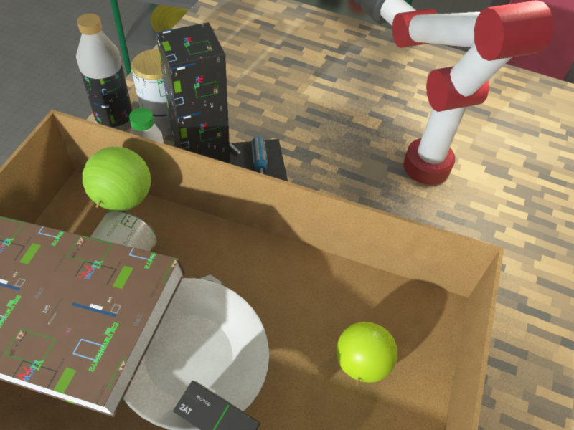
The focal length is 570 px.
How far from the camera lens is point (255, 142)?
0.871 m

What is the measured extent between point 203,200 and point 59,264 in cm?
22.9

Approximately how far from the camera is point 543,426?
0.657 metres

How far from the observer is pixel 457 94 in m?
0.726

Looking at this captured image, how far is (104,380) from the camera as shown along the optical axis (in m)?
0.528

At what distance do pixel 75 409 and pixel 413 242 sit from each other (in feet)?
1.445

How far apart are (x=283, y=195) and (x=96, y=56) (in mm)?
332

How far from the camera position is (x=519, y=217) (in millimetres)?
838

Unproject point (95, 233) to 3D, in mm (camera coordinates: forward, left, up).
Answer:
(700, 238, -24)

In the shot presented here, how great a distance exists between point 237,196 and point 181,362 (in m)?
0.236

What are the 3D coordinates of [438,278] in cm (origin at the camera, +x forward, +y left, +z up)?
(73.8, -19.8, -8.3)

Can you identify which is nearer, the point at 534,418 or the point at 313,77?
the point at 534,418

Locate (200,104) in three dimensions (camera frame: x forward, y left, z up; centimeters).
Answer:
(75.8, 11.6, 14.8)

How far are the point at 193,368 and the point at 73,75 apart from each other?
5.001 ft

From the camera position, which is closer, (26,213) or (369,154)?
(26,213)

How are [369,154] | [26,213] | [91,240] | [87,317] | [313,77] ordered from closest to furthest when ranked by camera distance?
1. [87,317]
2. [91,240]
3. [26,213]
4. [369,154]
5. [313,77]

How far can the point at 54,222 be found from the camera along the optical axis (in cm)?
78.6

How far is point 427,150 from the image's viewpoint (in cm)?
83.1

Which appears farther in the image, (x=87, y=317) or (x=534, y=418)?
(x=534, y=418)

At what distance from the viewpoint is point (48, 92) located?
5.945 ft

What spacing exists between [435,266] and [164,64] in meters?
0.434

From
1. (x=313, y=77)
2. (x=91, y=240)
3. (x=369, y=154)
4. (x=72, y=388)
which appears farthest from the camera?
(x=313, y=77)

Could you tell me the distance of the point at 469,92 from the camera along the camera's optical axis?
722 millimetres
